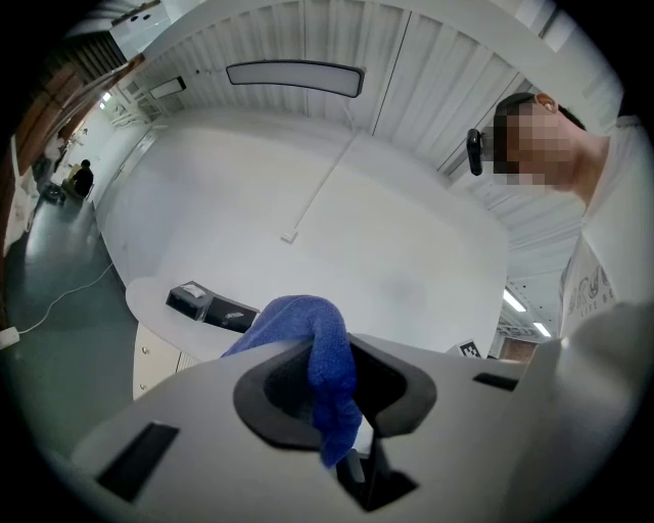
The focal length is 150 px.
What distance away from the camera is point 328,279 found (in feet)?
3.075

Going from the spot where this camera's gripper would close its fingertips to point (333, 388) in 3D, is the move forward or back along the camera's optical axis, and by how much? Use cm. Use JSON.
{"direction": "back", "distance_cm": 3.5}

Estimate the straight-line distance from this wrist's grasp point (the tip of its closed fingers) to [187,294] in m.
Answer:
0.721

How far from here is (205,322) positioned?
1.759ft

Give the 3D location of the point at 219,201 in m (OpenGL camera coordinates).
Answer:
(-0.846, 0.456, -1.021)

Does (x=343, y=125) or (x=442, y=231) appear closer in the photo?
(x=442, y=231)

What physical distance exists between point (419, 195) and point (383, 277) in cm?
75.0

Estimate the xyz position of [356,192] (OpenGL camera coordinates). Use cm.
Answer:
(20.8, 49.2, -106.1)

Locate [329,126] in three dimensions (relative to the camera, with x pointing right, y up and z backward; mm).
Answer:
(19, 1286, -1206)

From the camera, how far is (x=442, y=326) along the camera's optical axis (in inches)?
35.26

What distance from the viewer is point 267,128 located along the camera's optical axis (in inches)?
46.87

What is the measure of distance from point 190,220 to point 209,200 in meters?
0.227

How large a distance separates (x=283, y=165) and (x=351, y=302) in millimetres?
1138

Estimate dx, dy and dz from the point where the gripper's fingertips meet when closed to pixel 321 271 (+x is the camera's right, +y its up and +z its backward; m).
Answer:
(-0.046, -0.016, -0.835)

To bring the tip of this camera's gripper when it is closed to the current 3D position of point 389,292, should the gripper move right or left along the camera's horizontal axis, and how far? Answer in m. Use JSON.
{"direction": "right", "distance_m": 0.388}

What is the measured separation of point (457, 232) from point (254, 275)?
156.3 centimetres

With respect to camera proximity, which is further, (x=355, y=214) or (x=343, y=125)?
(x=343, y=125)

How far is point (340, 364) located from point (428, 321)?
3.685ft

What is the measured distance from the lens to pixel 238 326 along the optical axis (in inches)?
25.51

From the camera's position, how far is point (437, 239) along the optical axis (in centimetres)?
101.6

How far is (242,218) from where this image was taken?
3.274ft

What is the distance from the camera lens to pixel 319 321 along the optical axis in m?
0.099

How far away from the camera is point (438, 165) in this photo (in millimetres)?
1131

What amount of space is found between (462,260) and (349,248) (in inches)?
36.38
